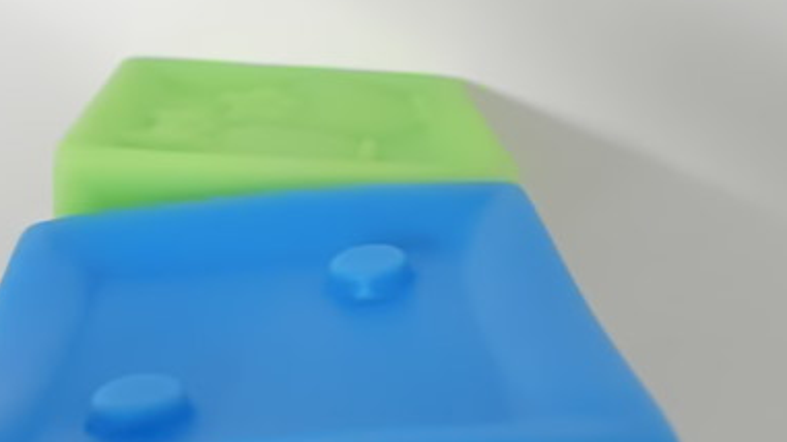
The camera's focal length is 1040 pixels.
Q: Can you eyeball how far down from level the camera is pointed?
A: about 71°
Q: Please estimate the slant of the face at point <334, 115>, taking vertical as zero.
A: about 3°
